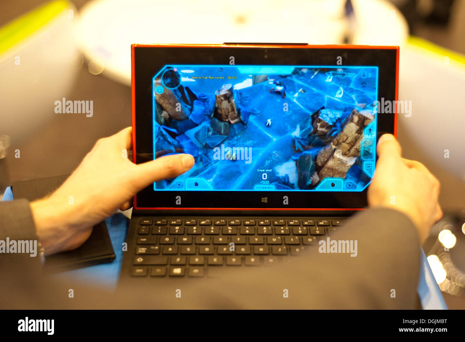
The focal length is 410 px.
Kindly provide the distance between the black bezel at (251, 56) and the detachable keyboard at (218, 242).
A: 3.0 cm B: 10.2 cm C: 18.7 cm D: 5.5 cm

C: 18.7 cm

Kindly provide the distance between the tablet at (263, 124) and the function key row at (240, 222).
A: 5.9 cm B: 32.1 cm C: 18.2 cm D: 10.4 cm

D: 10.4 cm

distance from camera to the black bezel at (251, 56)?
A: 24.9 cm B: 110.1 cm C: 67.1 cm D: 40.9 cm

D: 40.9 cm

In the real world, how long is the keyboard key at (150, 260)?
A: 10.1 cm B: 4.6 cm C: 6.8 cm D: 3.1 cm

D: 3.1 cm

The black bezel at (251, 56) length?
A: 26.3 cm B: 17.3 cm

A: 26.3 cm

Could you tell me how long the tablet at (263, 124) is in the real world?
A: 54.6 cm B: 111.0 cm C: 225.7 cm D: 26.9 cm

D: 26.9 cm

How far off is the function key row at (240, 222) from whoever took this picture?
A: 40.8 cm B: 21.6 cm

A: 40.8 cm

